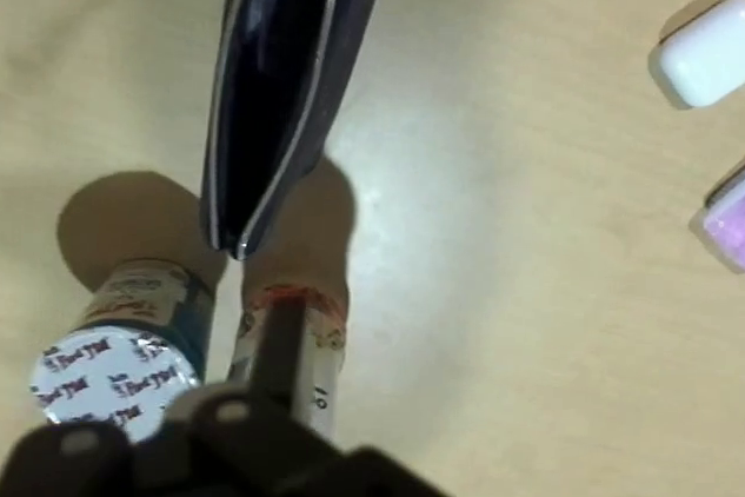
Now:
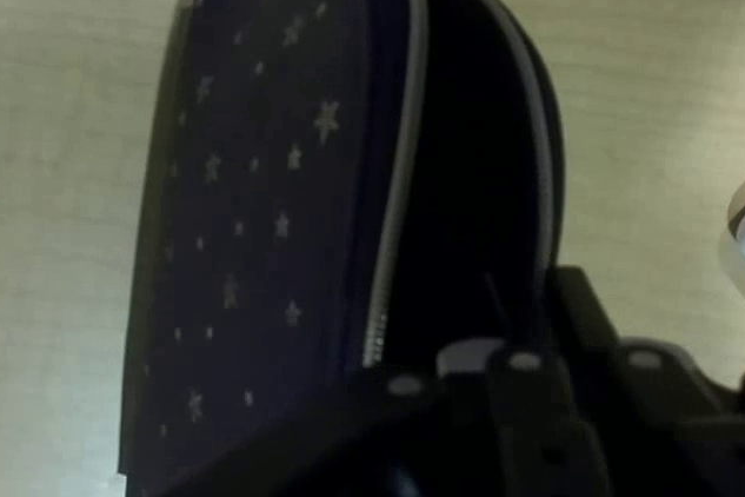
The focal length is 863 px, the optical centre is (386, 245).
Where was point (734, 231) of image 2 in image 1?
[660, 47]
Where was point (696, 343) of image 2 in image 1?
[620, 124]
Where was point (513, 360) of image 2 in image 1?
on the gripper
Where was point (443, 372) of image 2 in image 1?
on the gripper
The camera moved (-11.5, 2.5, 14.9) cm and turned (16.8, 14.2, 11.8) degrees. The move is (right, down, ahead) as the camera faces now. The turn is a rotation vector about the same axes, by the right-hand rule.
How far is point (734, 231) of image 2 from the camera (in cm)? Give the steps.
Match in image 1: (660, 47)
Lens distortion: small
Corrected for the turn = (660, 47) rotated by (-16.8, -14.2, -11.8) degrees = (416, 279)
Shift in x = 416 - 734 = -318 px
Pixels from centre = 416 - 386 = 30 px
Depth = (focal length * move right - pixels from centre * move ahead) / shift = (863 * (-11.5) - 30 * 14.9) / (-318) = (-9924.5 - 447) / (-318) = -10371.5 / (-318) = 32.6 cm
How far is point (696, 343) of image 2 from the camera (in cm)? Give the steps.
Match in image 1: (620, 124)
Lens distortion: small
Corrected for the turn = (620, 124) rotated by (-16.8, -14.2, -11.8) degrees = (398, 356)
Shift in x = 398 - 696 = -298 px
Pixels from centre = 398 - 386 = 12 px
Depth = (focal length * move right - pixels from centre * move ahead) / shift = (863 * (-11.5) - 12 * 14.9) / (-298) = (-9924.5 - 178.8) / (-298) = -10103.3 / (-298) = 33.9 cm
